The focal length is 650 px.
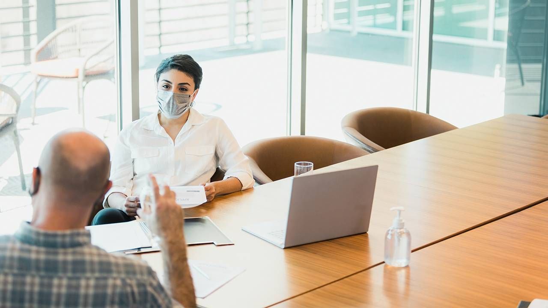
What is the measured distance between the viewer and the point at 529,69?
654 cm

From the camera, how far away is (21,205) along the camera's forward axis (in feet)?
11.7

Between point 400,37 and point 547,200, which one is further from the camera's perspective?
point 400,37

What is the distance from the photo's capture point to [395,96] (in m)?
5.98

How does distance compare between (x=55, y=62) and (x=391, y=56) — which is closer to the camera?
(x=55, y=62)

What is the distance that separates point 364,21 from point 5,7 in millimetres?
3109

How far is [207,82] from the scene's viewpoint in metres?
4.41

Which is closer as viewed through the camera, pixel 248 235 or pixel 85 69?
pixel 248 235

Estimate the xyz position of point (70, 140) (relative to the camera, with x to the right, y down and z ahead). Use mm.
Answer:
(-451, -31, 1436)

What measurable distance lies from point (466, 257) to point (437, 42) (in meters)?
4.41

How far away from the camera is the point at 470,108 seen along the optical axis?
6.45m

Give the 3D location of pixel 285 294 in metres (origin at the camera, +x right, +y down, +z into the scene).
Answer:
(0.03, 0.40, 1.84)

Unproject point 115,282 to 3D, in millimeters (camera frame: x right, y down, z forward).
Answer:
(-332, 269, 1352)

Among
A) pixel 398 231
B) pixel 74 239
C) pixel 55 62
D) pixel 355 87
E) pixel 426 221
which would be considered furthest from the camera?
pixel 355 87

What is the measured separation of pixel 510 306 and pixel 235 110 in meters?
3.11

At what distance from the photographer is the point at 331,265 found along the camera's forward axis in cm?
203

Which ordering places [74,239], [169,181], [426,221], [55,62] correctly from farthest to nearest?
[55,62] > [169,181] > [426,221] > [74,239]

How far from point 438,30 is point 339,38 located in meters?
1.38

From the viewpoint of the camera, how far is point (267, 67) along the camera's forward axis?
4.80 metres

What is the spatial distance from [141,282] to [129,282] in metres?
0.03

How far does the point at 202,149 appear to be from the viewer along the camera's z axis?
2.97 m

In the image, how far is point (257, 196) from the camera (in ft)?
8.87

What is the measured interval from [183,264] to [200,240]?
1.95ft
